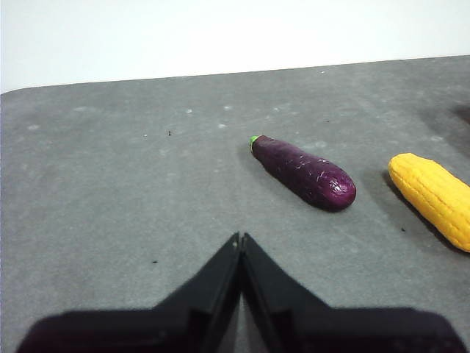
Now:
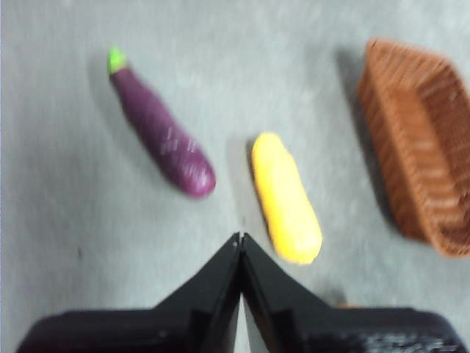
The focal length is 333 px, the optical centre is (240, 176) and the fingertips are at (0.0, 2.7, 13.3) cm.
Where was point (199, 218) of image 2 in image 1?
[350, 229]
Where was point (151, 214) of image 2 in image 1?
[301, 229]
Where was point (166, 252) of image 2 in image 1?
[322, 255]
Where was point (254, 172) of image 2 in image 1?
[398, 188]
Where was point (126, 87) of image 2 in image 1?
[263, 144]
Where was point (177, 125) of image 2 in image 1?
[307, 154]
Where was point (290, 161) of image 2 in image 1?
[432, 163]
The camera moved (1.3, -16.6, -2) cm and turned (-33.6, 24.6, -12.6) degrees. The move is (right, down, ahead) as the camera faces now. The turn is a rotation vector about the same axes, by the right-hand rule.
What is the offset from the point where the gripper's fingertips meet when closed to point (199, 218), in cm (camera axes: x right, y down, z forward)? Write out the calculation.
Match in image 1: (350, 229)
Lens distortion: small
With the camera's turn undone = (350, 229) rotated by (33.6, -24.6, 12.6) degrees = (211, 32)
Parallax in y = 32 - 218 = -186 px
Pixels from centre = 32 - 176 = -144 px
Depth = (focal length * move down - pixels from centre * move ahead) / parallax = (333 * (-16.6) - (-144) * (-2)) / (-186) = (-5527.8 - 288) / (-186) = -5815.8 / (-186) = 31.3 cm
Right of the camera = (x - centre x) * depth / focal length = (199 - 240) * 31.3 / 333 = -3.9 cm
Down from the camera = (y - centre y) * depth / focal length = (218 - 176) * 31.3 / 333 = 3.9 cm
Offset = (right, down, depth) - fingertips = (-3.9, 3.9, 31.3) - (0.0, 2.7, 13.3) = (-3.9, 1.2, 18.0) cm
If I closed now, would that point be between the fingertips? no
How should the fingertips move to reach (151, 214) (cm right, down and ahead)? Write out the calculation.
Match in image 1: (301, 229)
Lens distortion: small
With the camera's turn undone = (301, 229) rotated by (33.6, -24.6, 12.6) degrees = (161, 17)
Parallax in y = 17 - 214 = -197 px
Pixels from centre = 17 - 176 = -159 px
Depth = (focal length * move down - pixels from centre * move ahead) / parallax = (333 * (-16.6) - (-159) * (-2)) / (-197) = (-5527.8 - 318) / (-197) = -5845.8 / (-197) = 29.7 cm
Right of the camera = (x - centre x) * depth / focal length = (151 - 240) * 29.7 / 333 = -7.9 cm
Down from the camera = (y - centre y) * depth / focal length = (214 - 176) * 29.7 / 333 = 3.4 cm
Offset = (right, down, depth) - fingertips = (-7.9, 3.4, 29.7) - (0.0, 2.7, 13.3) = (-7.9, 0.7, 16.4) cm
If I closed now, would that point be between the fingertips? no
